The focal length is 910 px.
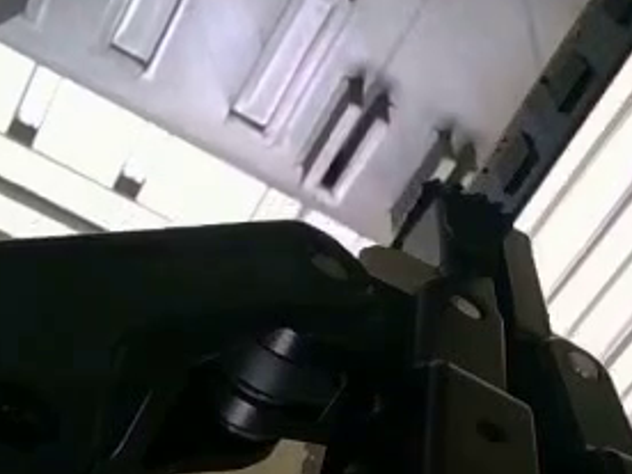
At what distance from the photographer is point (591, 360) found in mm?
126

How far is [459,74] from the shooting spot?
0.307 m

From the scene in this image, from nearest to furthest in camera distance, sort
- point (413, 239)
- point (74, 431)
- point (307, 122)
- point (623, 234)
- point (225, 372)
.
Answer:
point (74, 431)
point (225, 372)
point (413, 239)
point (307, 122)
point (623, 234)

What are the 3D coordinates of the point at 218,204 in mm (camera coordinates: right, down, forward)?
(-35, -11, 343)

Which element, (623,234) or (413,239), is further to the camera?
(623,234)

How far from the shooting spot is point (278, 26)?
297 millimetres

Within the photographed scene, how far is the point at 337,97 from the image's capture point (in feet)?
1.019

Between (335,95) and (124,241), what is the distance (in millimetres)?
219

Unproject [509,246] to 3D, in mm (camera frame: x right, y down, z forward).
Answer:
(32, 1, 147)

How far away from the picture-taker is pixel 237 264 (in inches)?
4.07

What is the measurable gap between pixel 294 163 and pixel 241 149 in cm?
1.9

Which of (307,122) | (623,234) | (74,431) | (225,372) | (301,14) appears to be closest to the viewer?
(74,431)

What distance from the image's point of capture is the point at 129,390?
8.9 cm

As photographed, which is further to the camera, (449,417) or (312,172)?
(312,172)

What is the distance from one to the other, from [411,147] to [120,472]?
0.239m

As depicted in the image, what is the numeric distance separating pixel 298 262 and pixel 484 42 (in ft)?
0.695

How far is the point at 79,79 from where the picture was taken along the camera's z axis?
0.317m

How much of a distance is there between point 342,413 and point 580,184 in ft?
0.799

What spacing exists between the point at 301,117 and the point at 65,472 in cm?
25.1

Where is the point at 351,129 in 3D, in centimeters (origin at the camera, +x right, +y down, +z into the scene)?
(1.2, -3.5, 30.2)

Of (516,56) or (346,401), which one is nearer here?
(346,401)

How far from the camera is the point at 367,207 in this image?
0.328 meters

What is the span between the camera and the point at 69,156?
33.7cm
